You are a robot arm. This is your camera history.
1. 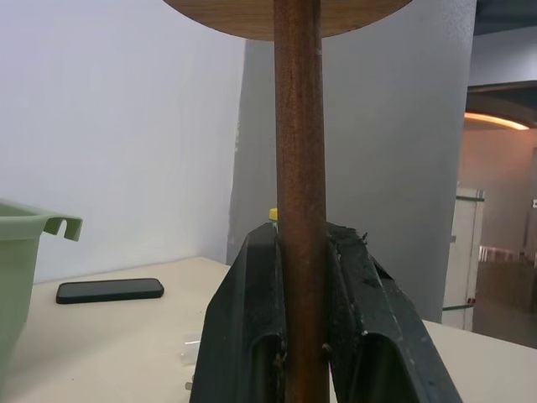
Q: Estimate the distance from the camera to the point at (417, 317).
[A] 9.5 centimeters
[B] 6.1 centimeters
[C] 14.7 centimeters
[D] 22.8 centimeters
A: B
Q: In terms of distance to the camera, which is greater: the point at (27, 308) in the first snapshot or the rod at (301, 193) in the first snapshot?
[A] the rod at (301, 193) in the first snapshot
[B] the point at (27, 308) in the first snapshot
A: B
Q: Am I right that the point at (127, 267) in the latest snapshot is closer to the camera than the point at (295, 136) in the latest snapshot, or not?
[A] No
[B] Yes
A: A
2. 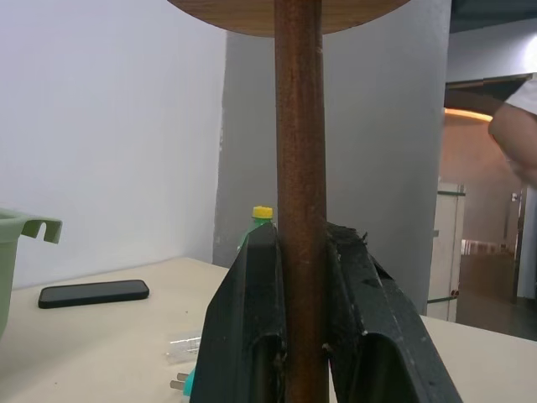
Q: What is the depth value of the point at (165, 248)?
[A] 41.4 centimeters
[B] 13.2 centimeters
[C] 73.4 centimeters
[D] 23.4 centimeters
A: C
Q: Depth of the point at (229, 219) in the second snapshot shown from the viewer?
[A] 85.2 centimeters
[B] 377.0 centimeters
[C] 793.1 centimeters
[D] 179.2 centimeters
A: A
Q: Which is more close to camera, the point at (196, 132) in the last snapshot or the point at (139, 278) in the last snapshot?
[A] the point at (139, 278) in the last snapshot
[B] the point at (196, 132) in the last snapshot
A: A
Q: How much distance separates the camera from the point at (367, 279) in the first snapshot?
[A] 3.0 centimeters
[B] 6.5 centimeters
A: B
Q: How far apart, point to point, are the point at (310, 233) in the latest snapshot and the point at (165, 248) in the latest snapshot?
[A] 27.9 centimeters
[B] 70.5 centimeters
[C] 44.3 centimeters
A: B
